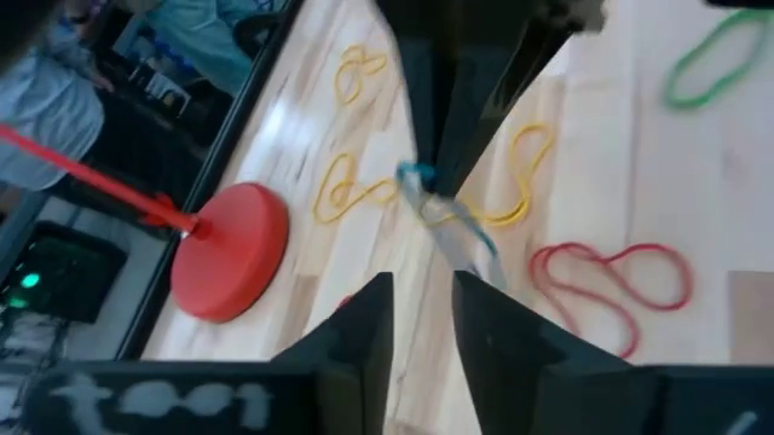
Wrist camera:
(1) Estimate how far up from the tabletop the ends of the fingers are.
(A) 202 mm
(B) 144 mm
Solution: (B) 144 mm
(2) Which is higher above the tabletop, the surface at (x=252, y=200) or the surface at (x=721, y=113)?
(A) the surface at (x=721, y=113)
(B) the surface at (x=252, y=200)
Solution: (B) the surface at (x=252, y=200)
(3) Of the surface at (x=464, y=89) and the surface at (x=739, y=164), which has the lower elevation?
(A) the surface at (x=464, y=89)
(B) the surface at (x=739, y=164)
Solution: (B) the surface at (x=739, y=164)
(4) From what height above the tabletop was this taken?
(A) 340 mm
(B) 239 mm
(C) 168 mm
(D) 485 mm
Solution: (B) 239 mm
